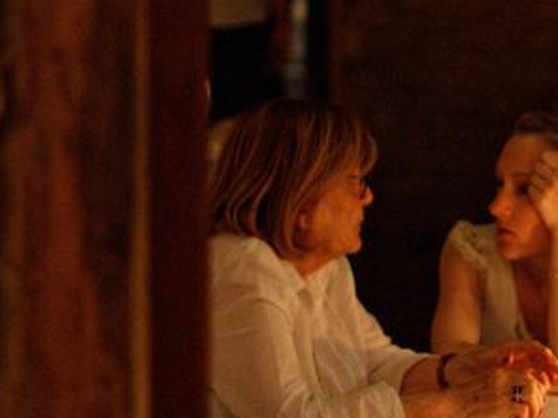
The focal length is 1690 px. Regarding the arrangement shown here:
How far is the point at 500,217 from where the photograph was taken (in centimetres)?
334

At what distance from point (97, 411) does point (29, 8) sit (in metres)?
0.40

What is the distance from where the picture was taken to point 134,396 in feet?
5.60

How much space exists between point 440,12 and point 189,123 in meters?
4.97

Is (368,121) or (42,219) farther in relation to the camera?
(368,121)

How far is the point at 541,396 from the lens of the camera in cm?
284

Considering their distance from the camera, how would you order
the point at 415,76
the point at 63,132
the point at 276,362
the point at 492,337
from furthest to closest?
the point at 415,76
the point at 492,337
the point at 276,362
the point at 63,132

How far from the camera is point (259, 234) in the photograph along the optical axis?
2.97 m

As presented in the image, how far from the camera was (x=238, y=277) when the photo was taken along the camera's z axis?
2854 mm

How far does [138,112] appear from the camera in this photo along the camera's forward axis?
1687mm

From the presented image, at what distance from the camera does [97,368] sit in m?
1.68

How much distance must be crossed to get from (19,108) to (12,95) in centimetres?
2

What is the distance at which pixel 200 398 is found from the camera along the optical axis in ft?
5.91

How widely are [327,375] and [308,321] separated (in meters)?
0.10

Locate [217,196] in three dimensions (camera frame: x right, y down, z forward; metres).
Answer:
(-0.11, -0.02, 3.02)

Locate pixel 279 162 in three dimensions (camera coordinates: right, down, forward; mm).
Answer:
(2, -80, 2951)

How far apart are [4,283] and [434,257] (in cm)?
501

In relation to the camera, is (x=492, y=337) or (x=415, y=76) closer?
(x=492, y=337)

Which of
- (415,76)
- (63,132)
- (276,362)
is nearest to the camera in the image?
(63,132)

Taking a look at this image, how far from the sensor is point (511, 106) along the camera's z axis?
6664 millimetres

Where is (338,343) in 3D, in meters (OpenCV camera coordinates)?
(0.11, 0.24, 3.06)

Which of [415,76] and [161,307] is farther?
[415,76]

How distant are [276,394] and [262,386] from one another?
0.03 m
